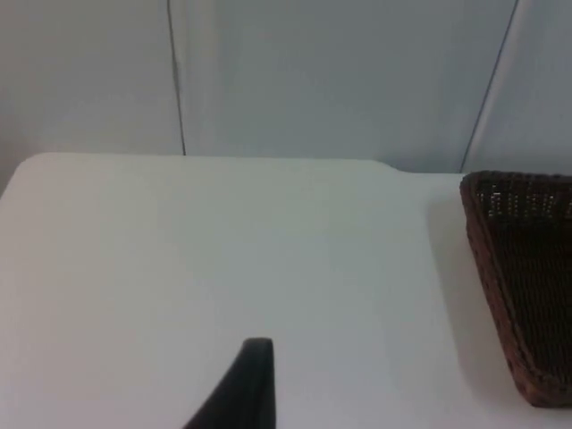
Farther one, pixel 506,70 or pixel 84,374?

Pixel 506,70

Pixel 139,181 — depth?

About 0.729 meters

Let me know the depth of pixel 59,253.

About 0.631 meters

